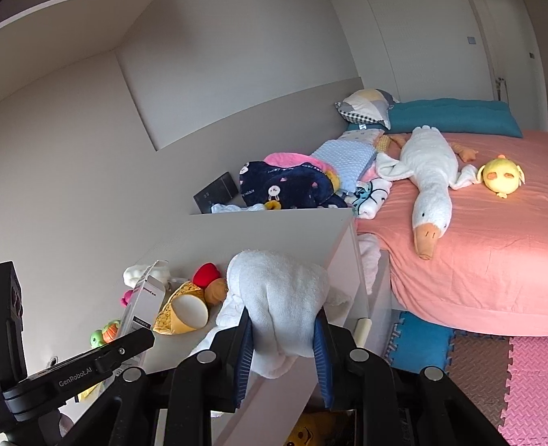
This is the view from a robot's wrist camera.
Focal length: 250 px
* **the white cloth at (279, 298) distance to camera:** 0.108 m
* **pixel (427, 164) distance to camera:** 0.835 m
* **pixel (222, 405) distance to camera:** 0.060 m
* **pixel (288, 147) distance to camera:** 1.166 m
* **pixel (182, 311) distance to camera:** 0.302 m
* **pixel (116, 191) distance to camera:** 0.542 m
